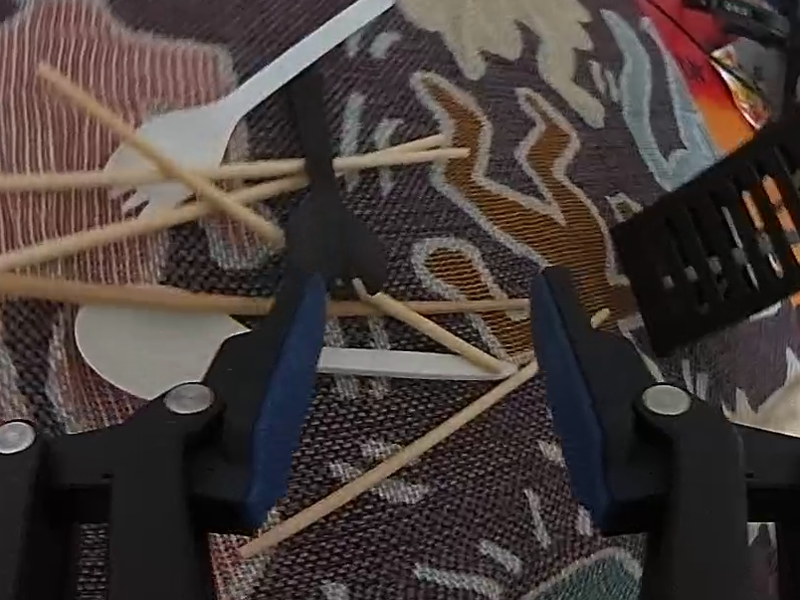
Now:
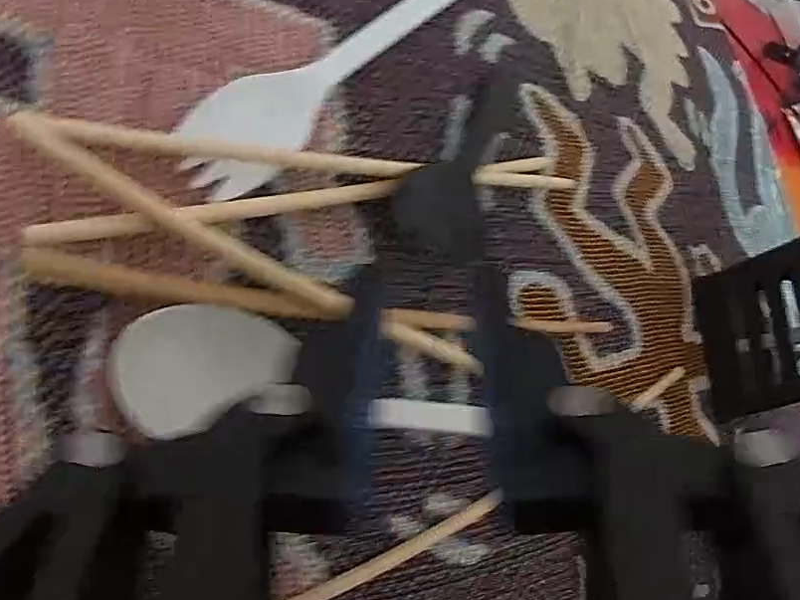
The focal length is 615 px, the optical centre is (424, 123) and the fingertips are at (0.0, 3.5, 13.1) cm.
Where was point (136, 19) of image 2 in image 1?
[61, 74]
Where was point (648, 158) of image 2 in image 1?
[551, 122]
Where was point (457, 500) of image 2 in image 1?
[390, 445]
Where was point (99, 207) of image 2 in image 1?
[49, 234]
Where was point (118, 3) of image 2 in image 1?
[44, 63]
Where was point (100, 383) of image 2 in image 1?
[65, 370]
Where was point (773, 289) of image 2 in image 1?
[684, 224]
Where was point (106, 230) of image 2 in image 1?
[58, 251]
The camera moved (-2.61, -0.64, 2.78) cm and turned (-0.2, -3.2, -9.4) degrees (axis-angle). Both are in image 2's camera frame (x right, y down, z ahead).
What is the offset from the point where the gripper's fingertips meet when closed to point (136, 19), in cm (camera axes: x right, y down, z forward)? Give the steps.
Same point in image 1: (61, 74)
Lens distortion: too large to triangulate
Depth ≈ 15.8 cm
Right of the camera ≈ -8.1 cm
Down from the camera ≈ -2.9 cm
Offset = (right, down, depth) - fingertips = (-8.1, -2.9, 15.8) - (0.0, 3.5, 13.1) = (-8.1, -6.4, 2.7) cm
Between the fingers? no
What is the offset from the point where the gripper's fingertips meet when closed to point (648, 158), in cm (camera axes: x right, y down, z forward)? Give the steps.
Same point in image 1: (551, 122)
Lens distortion: too large to triangulate
Depth ≈ 29.1 cm
Right of the camera ≈ 11.1 cm
Down from the camera ≈ 1.7 cm
Offset = (right, down, depth) - fingertips = (11.1, 1.7, 29.1) - (0.0, 3.5, 13.1) = (11.1, -1.8, 16.0) cm
Between the fingers? no
